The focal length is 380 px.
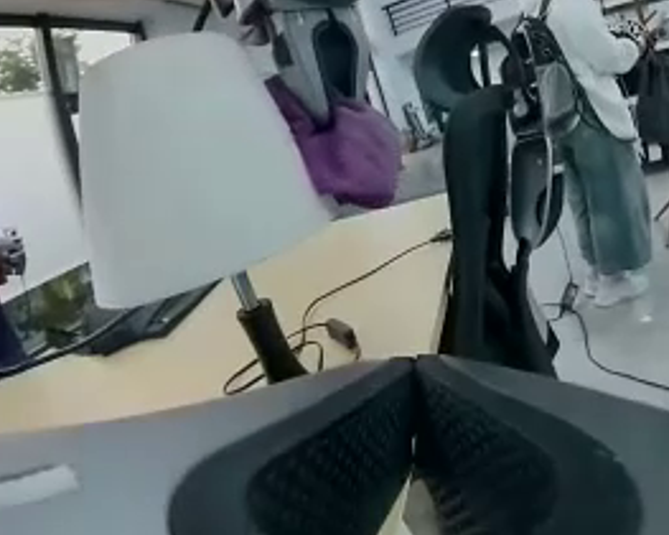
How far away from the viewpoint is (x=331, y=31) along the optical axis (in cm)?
30.4

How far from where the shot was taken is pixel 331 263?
855mm

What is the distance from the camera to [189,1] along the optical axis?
122.25 inches

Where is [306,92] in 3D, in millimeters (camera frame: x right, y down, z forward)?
(-27, -140, 294)

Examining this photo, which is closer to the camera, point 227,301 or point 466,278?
point 466,278

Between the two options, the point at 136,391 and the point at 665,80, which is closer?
the point at 136,391

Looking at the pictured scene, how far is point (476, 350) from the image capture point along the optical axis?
612mm

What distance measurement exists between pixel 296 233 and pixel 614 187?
139.5 centimetres

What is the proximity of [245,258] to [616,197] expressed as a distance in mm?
1451

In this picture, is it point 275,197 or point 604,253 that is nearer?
point 275,197

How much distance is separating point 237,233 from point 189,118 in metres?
0.08

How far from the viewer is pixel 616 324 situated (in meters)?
1.29

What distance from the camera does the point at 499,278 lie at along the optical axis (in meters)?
0.67

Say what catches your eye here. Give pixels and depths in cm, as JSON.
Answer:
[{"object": "thin dark stem", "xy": [265, 332], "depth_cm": 36.3}, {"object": "black chair", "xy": [474, 192], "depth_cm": 46.4}]

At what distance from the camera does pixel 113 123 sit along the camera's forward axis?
0.24 metres

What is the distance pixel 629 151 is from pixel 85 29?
370.2 centimetres

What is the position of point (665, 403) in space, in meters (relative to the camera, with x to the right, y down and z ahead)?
(0.934, 0.467, 0.891)

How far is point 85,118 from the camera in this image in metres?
0.25
